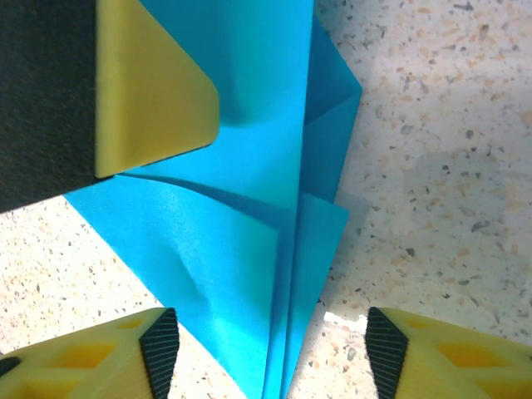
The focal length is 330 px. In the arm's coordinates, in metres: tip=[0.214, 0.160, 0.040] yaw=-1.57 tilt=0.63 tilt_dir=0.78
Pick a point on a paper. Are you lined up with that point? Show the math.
Paper: pixel (241, 248)
Spot straight below the gripper: (306, 296)
Offset right in the image ≈ -0.024 m
Offset up in the image ≈ 0.017 m
Image right, in the arm's axes = (cos(yaw), sin(yaw)) = (cos(-1.57), sin(-1.57)) = (0.001, -1.000)
Image up, in the arm's axes = (-sin(yaw), cos(yaw)) = (1.000, 0.001)
Move = offset right × image right + offset up × image up = -0.024 × (0.001, -1.000) + 0.017 × (1.000, 0.001) = (0.017, 0.024) m
New position = tip + move = (0.214, 0.160) + (0.017, 0.024) = (0.231, 0.184) m
Length of the move = √(0.017² + 0.024²) = 0.029 m
Lined up (within 0.02 m)? 0.029 ≥ 0.02, so no
